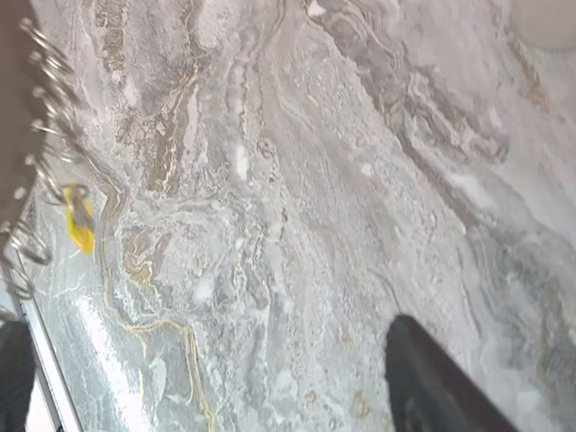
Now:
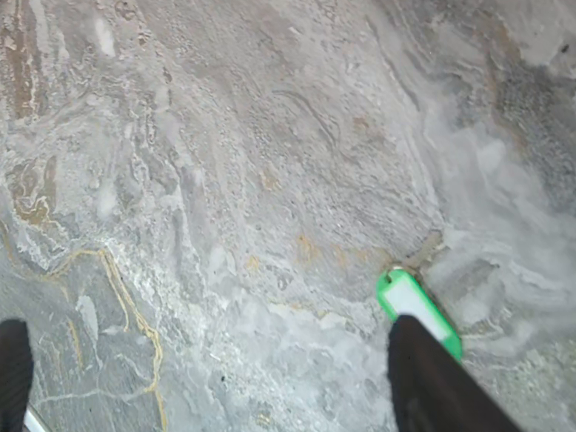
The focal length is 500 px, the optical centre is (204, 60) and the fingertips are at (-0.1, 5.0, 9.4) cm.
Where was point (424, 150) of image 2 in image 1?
[477, 371]
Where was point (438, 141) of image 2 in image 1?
[489, 369]
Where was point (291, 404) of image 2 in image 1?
out of view
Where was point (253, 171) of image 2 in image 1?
[334, 323]
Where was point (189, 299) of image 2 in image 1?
[250, 403]
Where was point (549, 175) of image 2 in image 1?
out of view
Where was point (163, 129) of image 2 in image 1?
[268, 255]
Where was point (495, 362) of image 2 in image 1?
out of view
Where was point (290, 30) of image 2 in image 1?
[394, 228]
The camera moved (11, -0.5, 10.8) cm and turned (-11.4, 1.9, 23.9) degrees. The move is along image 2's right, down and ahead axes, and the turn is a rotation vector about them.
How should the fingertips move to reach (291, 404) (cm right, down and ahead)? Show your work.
Same point in image 1: out of view, so can't triangulate
Estimated depth ≈ 27.2 cm
Right of the camera ≈ 4.7 cm
Down from the camera ≈ 17.6 cm
From the fingertips = (right, down, depth) - fingertips = (4.7, 17.6, 27.2) - (-0.1, 5.0, 9.4) = (4.8, 12.6, 17.8) cm
Is that point where the fingertips would close? no
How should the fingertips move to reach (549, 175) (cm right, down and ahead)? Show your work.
Same point in image 1: out of view, so can't triangulate
Estimated depth ≈ 24.5 cm
Right of the camera ≈ 16.9 cm
Down from the camera ≈ 5.3 cm
From the fingertips = (right, down, depth) - fingertips = (16.9, 5.3, 24.5) - (-0.1, 5.0, 9.4) = (17.0, 0.3, 15.1) cm
Is that point where the fingertips would close? no
